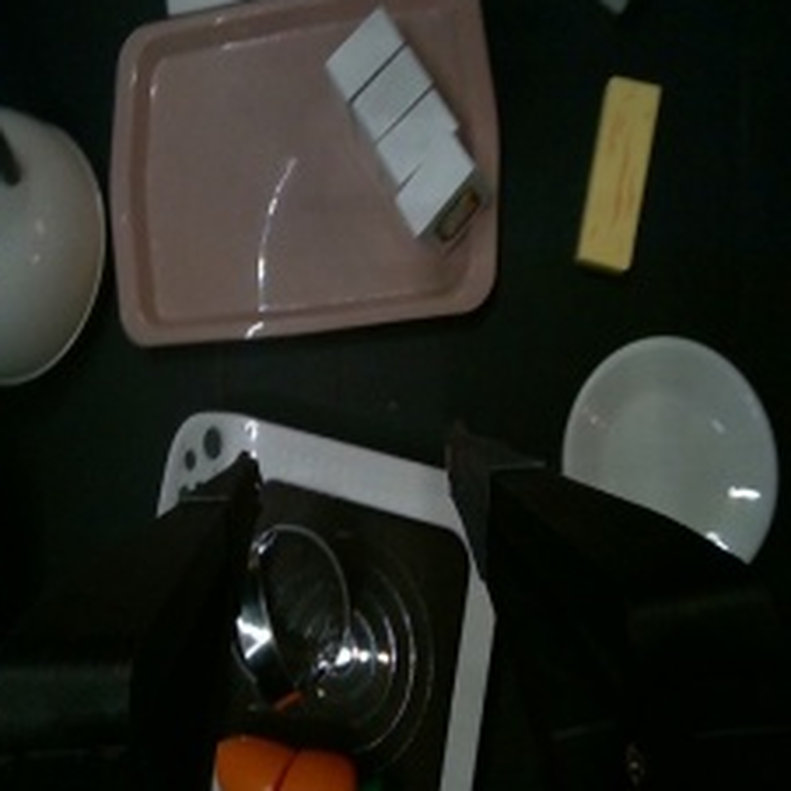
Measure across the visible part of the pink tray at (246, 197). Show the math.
True size ≈ 18.8 cm
Opposite edges: (112, 183), (494, 135)
Size in pixels = √((494 − 112)² + (183 − 135)²) = 385 px
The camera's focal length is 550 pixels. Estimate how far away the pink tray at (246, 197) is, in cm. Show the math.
Distance = focal length × true size ÷ size in pixels = 550 × 18.8 ÷ 385 = 26.9 cm
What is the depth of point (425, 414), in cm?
25.9
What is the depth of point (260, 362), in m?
0.273
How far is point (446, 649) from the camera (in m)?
0.241
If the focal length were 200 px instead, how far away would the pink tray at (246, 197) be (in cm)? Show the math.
Distance = focal length × true size ÷ size in pixels = 200 × 18.8 ÷ 385 = 9.8 cm
